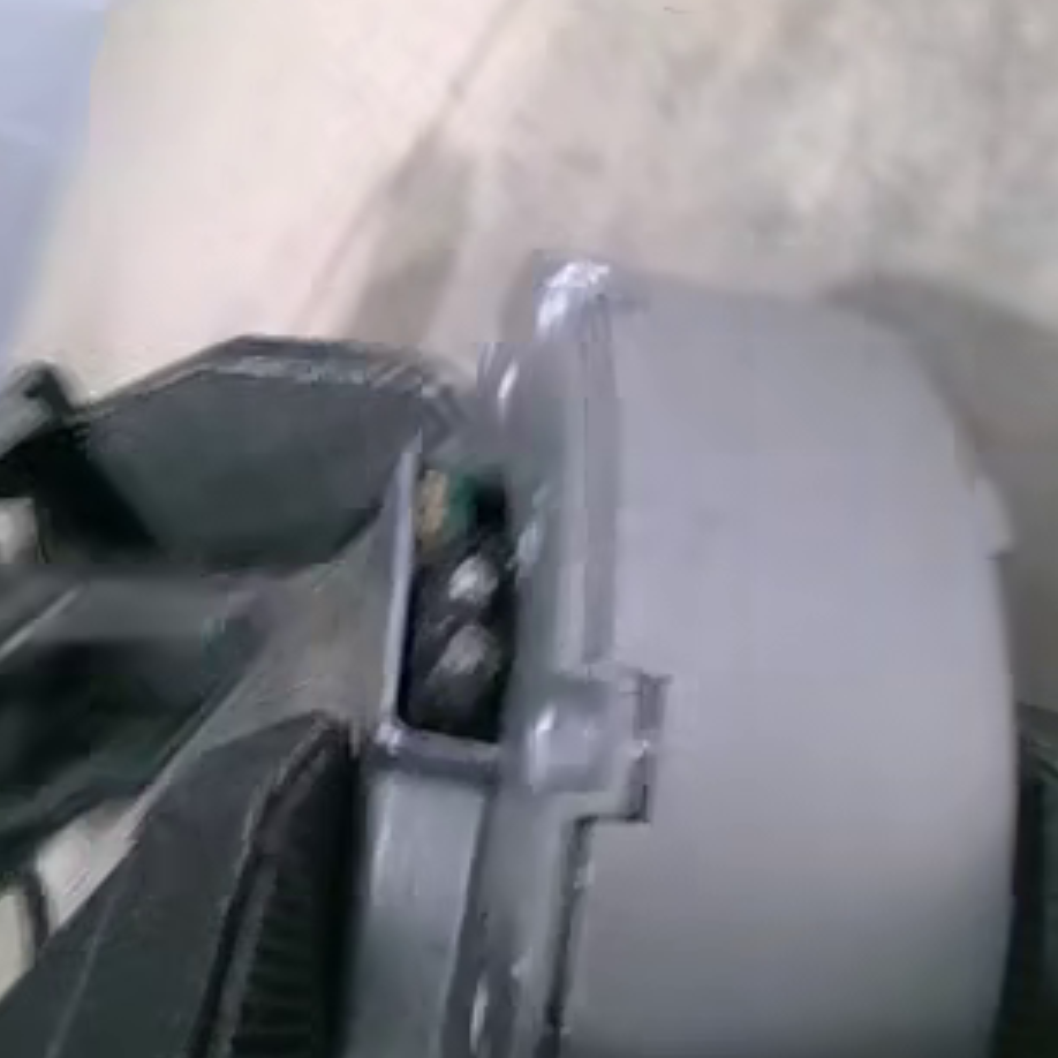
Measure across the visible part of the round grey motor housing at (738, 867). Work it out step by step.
True size ≈ 3.9 cm
Opposite edges: (368, 839), (1009, 889)
Size in pixels = √((1009 - 368)² + (889 - 839)²) = 643 px
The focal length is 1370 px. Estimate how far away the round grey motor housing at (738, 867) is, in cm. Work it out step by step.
Depth = focal length · true size / size in pixels = 1370 · 3.9 / 643 = 8.3 cm
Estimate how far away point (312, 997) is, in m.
0.082
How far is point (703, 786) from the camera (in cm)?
7.7
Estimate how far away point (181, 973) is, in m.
0.068
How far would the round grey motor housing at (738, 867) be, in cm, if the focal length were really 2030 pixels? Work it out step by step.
Depth = focal length · true size / size in pixels = 2030 · 3.9 / 643 = 12.3 cm
